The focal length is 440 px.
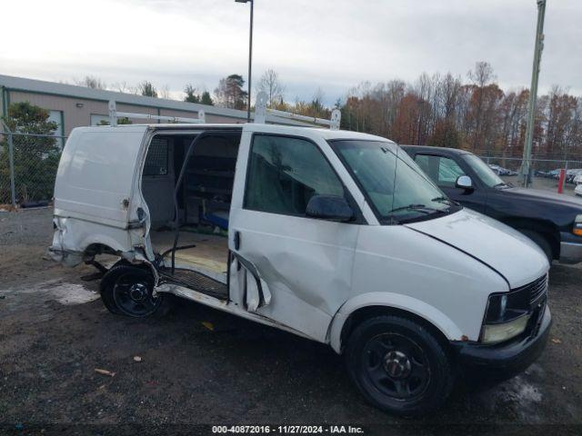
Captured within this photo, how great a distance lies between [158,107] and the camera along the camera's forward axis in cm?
2678

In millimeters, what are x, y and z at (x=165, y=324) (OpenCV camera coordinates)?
(-1369, 1170, 4809)

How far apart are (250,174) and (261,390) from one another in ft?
5.89

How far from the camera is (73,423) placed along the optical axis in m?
3.09

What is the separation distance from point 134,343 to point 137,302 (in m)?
0.77

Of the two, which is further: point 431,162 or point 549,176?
point 549,176

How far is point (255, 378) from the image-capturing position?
375cm

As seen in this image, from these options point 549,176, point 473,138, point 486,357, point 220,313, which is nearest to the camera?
point 486,357

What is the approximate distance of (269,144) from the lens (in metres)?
3.80

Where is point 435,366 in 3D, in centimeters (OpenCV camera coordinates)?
(99, 102, 300)

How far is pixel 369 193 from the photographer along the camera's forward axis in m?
3.37

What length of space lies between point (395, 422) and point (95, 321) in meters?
3.39

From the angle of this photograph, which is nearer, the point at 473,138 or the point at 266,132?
the point at 266,132

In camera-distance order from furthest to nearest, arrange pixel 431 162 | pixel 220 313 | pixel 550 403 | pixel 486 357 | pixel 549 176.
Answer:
pixel 549 176 → pixel 431 162 → pixel 220 313 → pixel 550 403 → pixel 486 357

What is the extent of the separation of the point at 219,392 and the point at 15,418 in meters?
1.45

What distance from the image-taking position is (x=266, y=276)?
3.66m

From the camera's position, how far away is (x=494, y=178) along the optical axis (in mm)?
7059

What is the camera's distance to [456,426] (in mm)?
3176

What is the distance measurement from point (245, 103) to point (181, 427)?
58411 mm

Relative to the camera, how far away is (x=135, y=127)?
461 centimetres

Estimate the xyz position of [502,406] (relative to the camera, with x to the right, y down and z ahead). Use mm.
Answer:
(1663, 1485, 3455)

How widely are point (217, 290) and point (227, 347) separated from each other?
589 millimetres

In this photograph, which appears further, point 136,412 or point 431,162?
point 431,162
